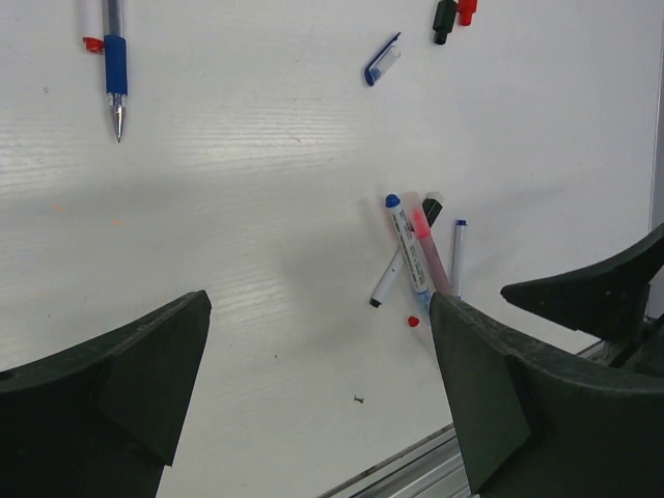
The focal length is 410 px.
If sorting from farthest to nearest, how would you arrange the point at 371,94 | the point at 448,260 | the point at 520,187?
the point at 520,187 → the point at 448,260 → the point at 371,94

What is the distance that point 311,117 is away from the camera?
11.25 inches

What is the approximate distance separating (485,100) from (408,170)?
0.11 metres

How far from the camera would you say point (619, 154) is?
517 mm

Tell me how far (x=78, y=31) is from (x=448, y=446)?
1.480 ft

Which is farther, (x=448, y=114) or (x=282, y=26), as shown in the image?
(x=448, y=114)

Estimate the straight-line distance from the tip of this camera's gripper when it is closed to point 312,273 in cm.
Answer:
15.4

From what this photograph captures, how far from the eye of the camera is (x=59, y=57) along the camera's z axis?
20.7 cm

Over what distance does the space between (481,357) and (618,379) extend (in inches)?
1.33

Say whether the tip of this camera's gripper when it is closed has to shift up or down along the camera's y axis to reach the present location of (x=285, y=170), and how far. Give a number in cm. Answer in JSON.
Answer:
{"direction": "up", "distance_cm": 7.4}

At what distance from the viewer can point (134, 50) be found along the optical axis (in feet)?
0.74

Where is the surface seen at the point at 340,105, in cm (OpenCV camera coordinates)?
(0.4, -10.9, 29.6)

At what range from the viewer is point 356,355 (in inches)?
13.18

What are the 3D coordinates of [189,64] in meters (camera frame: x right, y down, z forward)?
(-0.087, -0.113, 0.240)

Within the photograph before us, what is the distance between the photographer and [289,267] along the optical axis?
292 millimetres

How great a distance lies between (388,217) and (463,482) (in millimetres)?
310

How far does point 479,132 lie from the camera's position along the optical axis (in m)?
0.38

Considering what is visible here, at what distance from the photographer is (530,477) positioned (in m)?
0.08

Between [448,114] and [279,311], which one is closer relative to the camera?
[279,311]

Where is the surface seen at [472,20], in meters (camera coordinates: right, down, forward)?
(0.121, -0.206, 0.353)

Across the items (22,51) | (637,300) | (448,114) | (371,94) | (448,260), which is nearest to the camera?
(22,51)

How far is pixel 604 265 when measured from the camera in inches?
10.62

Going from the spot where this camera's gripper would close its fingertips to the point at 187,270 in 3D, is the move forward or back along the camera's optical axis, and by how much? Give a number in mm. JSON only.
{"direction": "forward", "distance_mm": 106}

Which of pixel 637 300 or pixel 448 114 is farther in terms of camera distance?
pixel 448 114

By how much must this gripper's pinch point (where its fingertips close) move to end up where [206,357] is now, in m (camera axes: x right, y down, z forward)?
(-0.079, 0.052, 0.120)

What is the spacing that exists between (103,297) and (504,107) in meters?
0.38

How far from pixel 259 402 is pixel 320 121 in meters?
0.21
